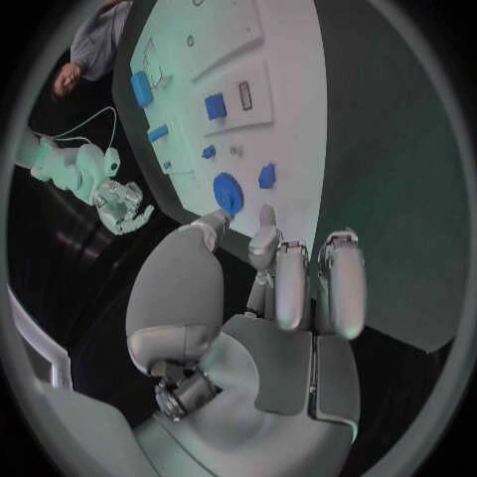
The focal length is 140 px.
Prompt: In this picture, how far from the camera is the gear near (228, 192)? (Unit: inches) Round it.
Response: approx. 8 inches

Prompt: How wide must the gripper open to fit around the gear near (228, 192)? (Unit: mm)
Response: approx. 58 millimeters

